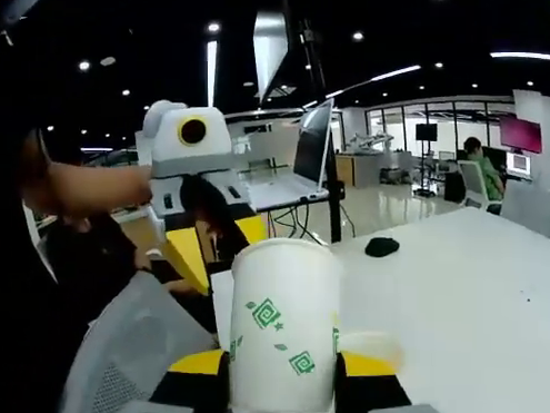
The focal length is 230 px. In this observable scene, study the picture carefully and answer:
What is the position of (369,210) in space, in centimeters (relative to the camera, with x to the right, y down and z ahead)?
(142.4, 3.8, 334.6)

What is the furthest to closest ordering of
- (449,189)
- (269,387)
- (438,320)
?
(449,189)
(438,320)
(269,387)

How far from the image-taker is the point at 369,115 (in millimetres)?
5535

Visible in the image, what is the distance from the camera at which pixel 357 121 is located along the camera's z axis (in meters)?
5.571

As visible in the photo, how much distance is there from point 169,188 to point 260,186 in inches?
26.03

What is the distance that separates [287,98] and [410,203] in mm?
4012

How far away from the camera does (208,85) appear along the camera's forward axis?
12.496 ft

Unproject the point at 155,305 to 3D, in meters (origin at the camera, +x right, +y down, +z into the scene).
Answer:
(-0.171, 0.132, 0.276)

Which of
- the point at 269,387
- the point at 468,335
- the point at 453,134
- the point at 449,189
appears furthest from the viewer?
the point at 453,134

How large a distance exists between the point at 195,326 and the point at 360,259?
414 millimetres

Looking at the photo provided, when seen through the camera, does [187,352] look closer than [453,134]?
Yes

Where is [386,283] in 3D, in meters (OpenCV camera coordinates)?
(0.235, 0.155, 0.433)

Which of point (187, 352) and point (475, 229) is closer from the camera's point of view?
point (187, 352)

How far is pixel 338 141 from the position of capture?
18.577 ft

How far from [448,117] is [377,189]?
2818 mm

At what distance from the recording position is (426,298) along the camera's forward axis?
14.03 inches

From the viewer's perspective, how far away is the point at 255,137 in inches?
230.49

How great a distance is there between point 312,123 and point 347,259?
42.8 cm

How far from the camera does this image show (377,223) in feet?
9.256

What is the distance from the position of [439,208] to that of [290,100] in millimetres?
4473

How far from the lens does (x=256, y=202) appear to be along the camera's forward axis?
64.0 cm

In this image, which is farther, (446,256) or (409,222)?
(409,222)

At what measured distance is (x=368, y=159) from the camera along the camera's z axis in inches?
189.64
